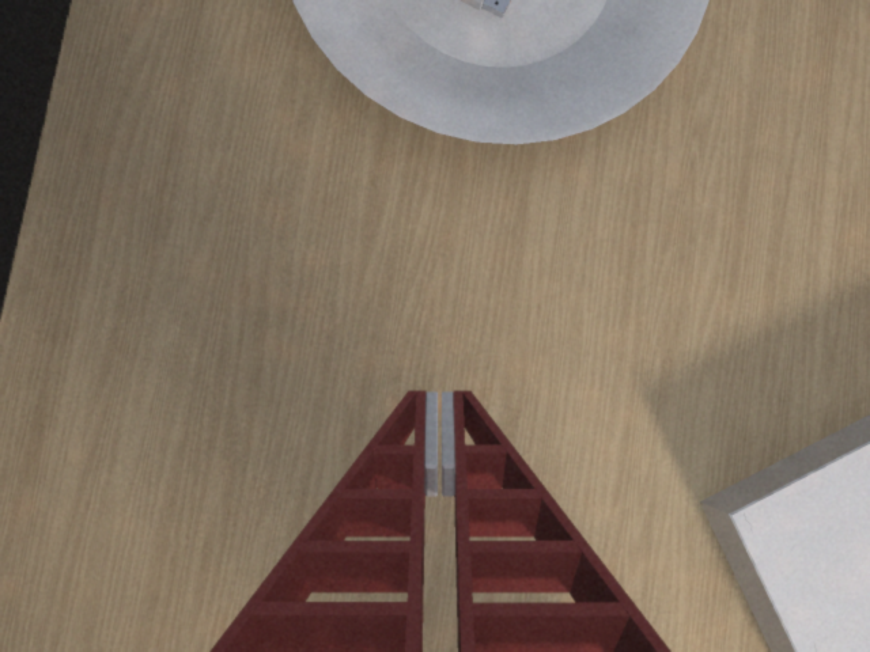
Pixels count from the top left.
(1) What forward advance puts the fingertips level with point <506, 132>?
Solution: 20.0 centimeters
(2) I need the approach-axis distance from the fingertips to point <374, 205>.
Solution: 18.7 centimeters
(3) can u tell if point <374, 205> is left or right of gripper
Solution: Left
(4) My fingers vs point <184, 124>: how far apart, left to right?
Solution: 12.9 centimeters to the left
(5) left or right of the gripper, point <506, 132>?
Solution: Right
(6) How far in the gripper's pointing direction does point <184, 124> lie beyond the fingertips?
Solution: 21.0 centimeters
